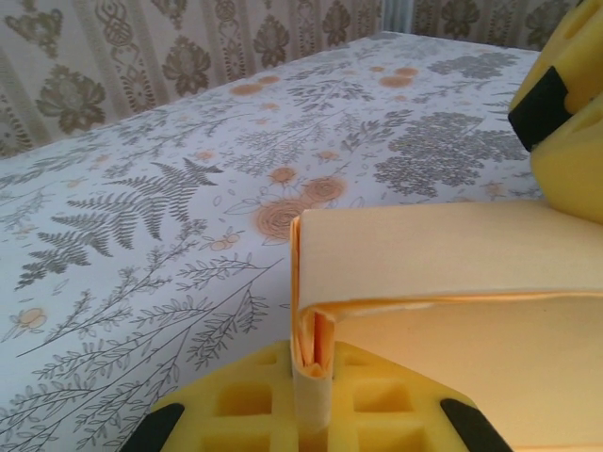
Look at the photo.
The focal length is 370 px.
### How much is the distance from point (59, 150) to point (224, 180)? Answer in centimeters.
Approximately 18.9 cm.

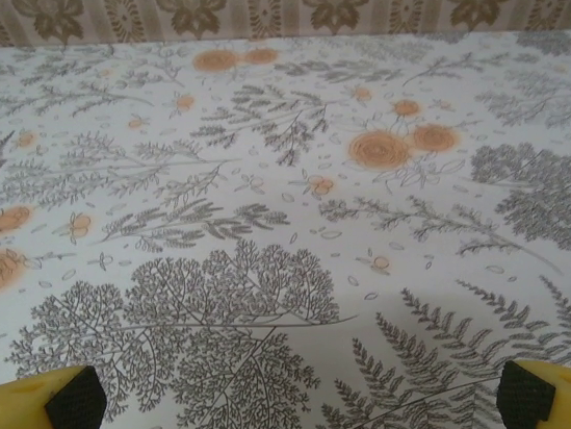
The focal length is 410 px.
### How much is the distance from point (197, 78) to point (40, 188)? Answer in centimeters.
Approximately 15.4 cm.

